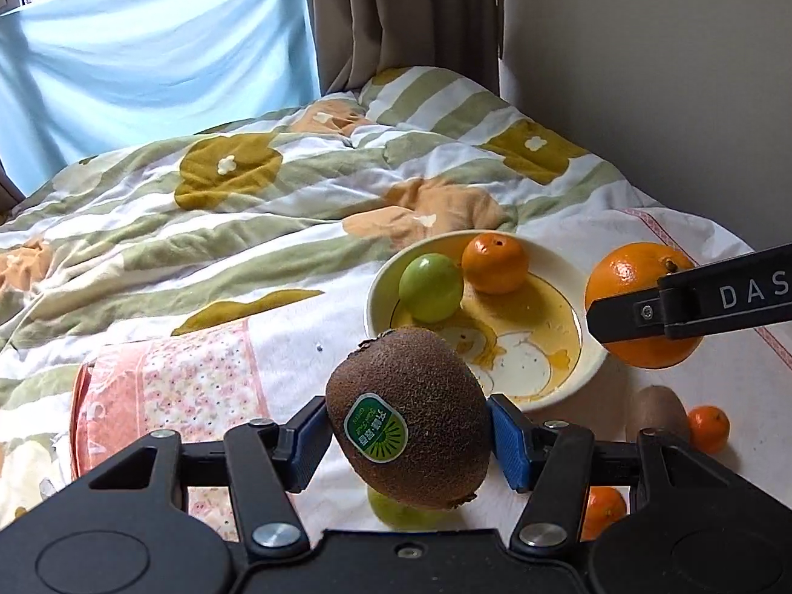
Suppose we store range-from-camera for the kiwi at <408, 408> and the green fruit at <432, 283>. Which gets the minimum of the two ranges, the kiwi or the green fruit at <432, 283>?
the kiwi
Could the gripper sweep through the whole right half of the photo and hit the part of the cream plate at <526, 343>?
yes
